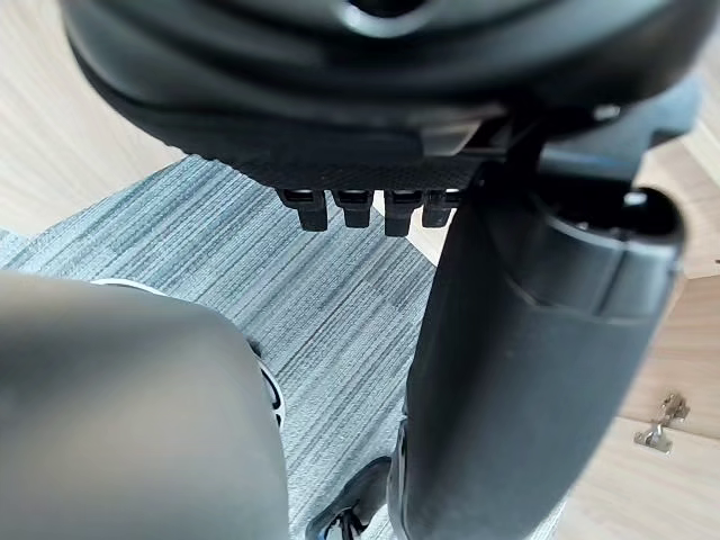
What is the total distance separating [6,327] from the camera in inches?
4.51

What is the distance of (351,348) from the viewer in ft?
2.075

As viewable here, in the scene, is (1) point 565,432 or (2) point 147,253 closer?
(1) point 565,432

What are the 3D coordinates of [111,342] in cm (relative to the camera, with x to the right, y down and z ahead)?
(-10.5, 2.3, 13.3)

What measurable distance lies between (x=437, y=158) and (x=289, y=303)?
0.582 m

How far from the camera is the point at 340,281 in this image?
643mm

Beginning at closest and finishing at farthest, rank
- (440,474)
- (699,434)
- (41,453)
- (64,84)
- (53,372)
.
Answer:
(440,474) → (41,453) → (53,372) → (64,84) → (699,434)

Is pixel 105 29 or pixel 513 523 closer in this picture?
pixel 105 29

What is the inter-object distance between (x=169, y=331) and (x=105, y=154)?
0.411 metres

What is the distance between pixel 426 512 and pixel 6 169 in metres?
0.523

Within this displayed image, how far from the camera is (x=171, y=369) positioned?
5.53 inches

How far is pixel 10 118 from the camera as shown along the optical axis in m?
0.307

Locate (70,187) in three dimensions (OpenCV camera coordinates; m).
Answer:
(-0.401, -0.129, 0.437)

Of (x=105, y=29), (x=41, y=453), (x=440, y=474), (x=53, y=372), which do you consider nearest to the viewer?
(x=105, y=29)

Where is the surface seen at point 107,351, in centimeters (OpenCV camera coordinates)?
(-10.2, 2.5, 12.8)

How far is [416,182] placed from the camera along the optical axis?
0.251 ft

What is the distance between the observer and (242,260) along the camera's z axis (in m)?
0.604

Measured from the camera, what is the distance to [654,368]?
1.993ft

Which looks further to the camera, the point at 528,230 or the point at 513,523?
the point at 513,523

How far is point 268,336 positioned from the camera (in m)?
0.598

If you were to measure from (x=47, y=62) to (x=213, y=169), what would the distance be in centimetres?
32.3

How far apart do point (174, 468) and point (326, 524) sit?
0.554 m
